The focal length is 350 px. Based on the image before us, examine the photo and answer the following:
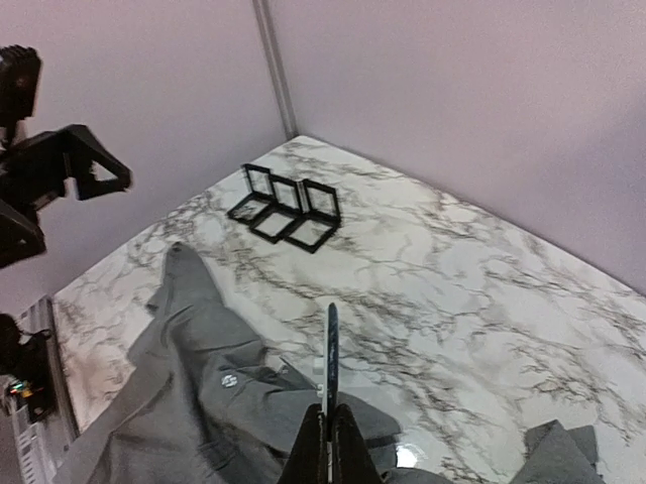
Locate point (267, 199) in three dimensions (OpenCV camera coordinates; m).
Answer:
(-0.108, -0.079, 0.647)

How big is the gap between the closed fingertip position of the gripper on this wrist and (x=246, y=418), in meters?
0.22

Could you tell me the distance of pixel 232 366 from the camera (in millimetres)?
322

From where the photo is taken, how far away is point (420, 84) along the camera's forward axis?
0.49m

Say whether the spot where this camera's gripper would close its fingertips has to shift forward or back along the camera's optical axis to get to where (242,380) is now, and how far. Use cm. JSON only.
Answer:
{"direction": "forward", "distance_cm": 20.8}

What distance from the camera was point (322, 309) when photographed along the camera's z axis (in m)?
0.46

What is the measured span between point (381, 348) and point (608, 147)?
1.256 feet

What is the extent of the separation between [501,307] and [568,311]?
0.328ft

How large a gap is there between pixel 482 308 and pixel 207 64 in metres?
0.69

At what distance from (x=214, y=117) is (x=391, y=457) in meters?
0.77

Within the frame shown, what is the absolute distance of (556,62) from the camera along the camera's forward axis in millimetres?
308

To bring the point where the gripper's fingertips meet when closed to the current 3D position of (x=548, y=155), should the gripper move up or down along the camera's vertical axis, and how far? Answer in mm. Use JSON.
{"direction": "up", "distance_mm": 169}

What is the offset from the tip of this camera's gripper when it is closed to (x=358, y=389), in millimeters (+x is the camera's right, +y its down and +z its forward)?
(38, 117, 273)

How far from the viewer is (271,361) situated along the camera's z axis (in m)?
0.41

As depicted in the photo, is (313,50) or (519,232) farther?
(313,50)

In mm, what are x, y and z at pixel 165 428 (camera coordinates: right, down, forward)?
(-195, 229, 346)

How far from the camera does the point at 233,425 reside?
0.908ft

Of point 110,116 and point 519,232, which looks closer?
point 519,232

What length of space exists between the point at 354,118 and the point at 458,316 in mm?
444

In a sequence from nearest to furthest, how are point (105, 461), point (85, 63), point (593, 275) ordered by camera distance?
point (105, 461) < point (593, 275) < point (85, 63)

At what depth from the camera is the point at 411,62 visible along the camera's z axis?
0.48 meters

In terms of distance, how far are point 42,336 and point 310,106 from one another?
0.76m

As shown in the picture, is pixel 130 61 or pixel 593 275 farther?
pixel 130 61

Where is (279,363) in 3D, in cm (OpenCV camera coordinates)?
(-5.6, 15.2, 40.6)

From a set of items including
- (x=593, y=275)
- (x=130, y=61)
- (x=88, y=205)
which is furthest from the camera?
(x=88, y=205)

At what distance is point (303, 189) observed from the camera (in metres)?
0.58

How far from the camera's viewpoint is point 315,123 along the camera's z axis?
0.78 meters
